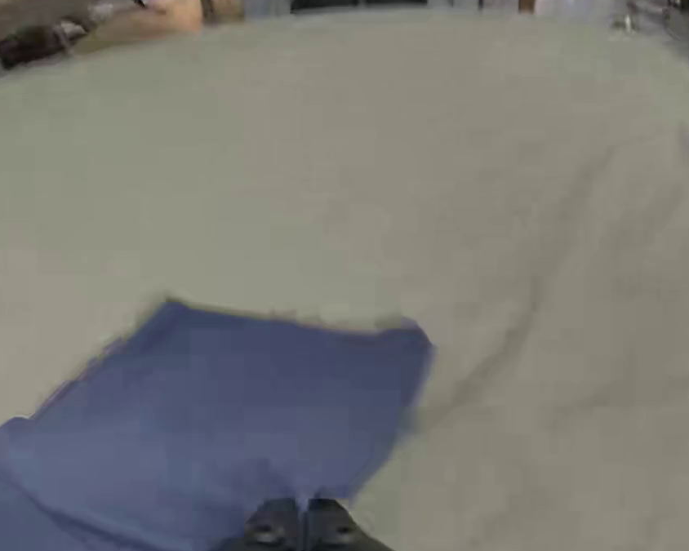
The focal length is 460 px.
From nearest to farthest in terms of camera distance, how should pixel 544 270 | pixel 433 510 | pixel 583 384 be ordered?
pixel 433 510, pixel 583 384, pixel 544 270

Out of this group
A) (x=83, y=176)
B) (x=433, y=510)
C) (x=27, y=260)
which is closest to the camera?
(x=433, y=510)

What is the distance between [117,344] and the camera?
28.1 centimetres

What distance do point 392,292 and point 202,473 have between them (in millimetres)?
166

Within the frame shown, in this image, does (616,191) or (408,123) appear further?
(408,123)

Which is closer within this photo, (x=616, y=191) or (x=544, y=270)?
(x=544, y=270)

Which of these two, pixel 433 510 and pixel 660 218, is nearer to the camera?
pixel 433 510

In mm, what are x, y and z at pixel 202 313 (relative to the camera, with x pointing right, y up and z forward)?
(-94, -25, 299)

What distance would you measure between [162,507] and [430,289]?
20.9 cm

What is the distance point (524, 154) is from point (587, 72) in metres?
0.308

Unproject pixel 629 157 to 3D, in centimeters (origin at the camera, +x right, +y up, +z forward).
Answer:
(29.1, 12.1, 41.1)

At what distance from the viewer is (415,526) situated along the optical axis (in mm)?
198

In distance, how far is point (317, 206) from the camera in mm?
378

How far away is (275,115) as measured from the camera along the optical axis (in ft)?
1.700

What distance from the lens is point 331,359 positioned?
0.260 metres

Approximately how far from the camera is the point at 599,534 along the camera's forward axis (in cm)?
18.4

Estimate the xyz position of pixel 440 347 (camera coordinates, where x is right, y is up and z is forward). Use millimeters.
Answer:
(57, -42, 270)

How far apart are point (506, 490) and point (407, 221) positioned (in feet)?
0.694

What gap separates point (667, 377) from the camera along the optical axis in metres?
0.240

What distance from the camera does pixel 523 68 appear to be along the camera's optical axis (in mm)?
587

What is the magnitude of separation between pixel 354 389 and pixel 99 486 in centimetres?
14.2

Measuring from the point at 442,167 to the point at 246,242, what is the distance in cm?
18.6

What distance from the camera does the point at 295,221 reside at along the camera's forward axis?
366 mm
